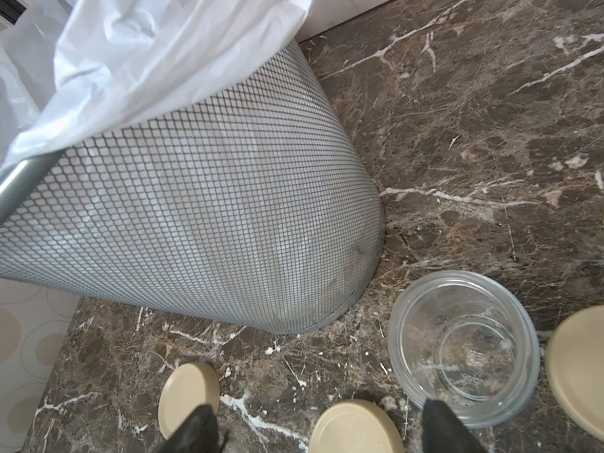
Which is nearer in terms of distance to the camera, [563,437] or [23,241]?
[23,241]

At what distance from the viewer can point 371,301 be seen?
326 millimetres

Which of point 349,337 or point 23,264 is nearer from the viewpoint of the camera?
point 23,264

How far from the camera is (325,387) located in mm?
318

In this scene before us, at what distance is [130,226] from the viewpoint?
6.39 inches

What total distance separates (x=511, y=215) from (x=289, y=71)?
0.225 m

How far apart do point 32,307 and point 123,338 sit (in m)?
0.276

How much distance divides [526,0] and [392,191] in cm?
25.6

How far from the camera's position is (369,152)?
0.404 m

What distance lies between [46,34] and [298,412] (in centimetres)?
38.0

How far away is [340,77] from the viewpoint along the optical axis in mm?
495

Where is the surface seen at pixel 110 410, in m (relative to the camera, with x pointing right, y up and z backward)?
(-0.276, -0.250, -0.486)

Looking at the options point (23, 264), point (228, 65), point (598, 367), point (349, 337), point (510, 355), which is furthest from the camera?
point (349, 337)

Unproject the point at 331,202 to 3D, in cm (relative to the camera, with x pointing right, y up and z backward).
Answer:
(2.4, 1.7, -25.8)

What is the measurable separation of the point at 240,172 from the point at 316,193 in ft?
0.233

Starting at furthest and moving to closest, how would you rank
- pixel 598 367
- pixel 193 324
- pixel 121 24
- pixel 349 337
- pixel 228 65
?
pixel 193 324, pixel 349 337, pixel 598 367, pixel 228 65, pixel 121 24

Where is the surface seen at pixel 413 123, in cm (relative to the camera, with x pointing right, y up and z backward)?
(13.3, 11.3, -38.4)

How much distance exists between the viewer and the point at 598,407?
19.5cm

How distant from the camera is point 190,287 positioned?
0.215 m

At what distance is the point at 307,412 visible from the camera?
1.044ft

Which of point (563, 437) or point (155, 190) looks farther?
point (563, 437)

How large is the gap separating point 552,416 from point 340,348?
0.572ft

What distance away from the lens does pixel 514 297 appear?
0.178 metres
